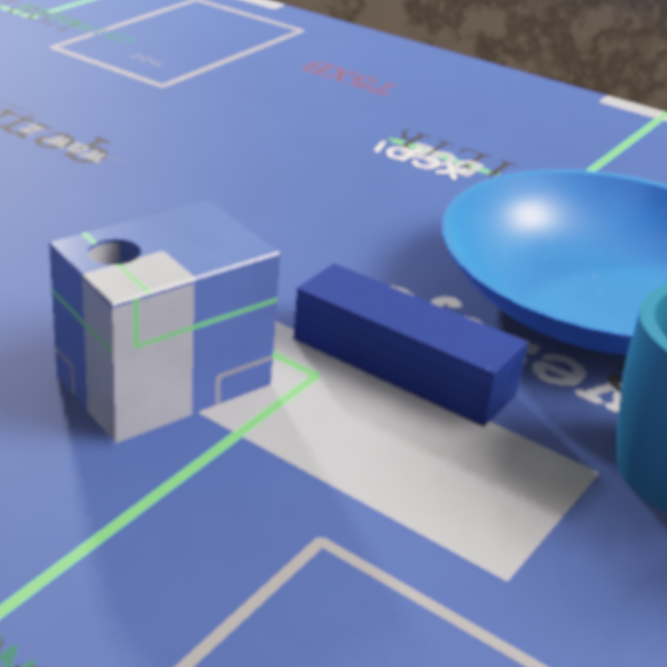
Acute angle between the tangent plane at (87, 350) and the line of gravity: 0 degrees
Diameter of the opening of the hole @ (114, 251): 1.7 cm
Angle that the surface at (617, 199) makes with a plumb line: 39 degrees
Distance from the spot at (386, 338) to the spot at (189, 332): 7.3 cm
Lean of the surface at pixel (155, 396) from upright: 0 degrees
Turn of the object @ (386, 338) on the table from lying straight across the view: 34 degrees
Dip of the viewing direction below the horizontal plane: 34 degrees
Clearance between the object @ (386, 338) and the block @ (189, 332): 2.3 cm
